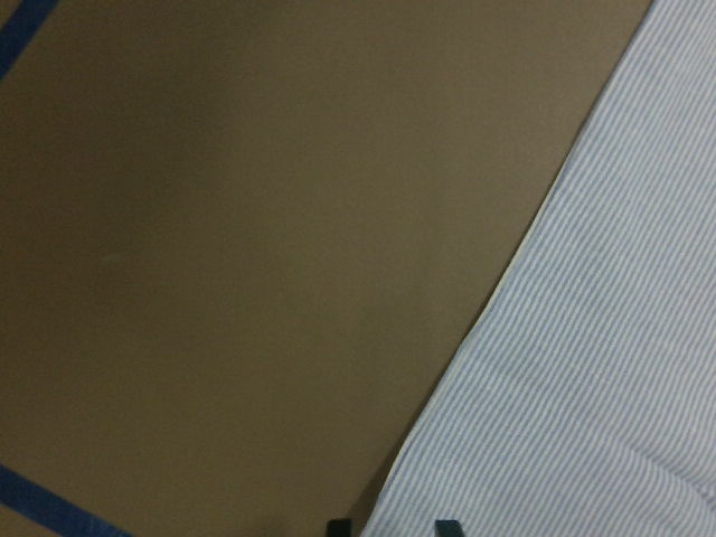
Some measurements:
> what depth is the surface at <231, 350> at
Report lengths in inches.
7.0
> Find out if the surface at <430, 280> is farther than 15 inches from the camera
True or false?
false
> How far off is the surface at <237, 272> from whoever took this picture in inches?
7.1
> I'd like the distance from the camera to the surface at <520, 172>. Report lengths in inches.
7.6
